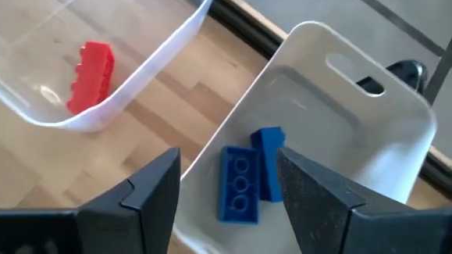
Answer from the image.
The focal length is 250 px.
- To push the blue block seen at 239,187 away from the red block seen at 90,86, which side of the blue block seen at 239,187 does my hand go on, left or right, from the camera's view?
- Left.
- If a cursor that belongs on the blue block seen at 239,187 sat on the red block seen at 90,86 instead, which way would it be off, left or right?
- Left.
